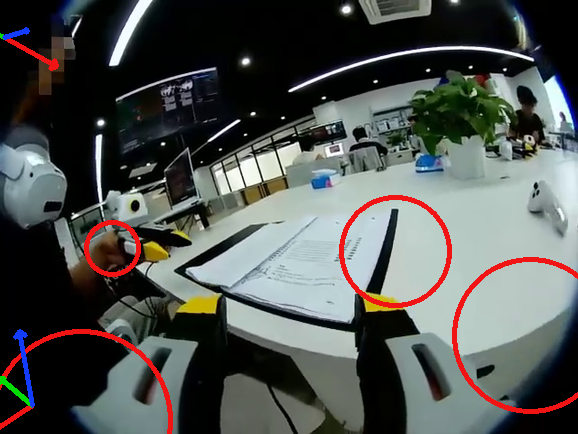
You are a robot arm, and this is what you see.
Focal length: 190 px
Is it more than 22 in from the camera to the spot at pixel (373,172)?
Yes.
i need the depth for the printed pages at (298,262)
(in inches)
11.0 in.
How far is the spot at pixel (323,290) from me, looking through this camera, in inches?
7.8 in.
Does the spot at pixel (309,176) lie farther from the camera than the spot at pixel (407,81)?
No.
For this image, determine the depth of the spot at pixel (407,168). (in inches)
32.2 in.
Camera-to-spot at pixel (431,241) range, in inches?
8.4 in.
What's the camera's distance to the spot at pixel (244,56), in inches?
83.6 in.
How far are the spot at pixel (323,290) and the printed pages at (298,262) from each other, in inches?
3.4 in.
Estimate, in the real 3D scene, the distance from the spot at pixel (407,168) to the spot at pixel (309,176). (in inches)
31.0 in.
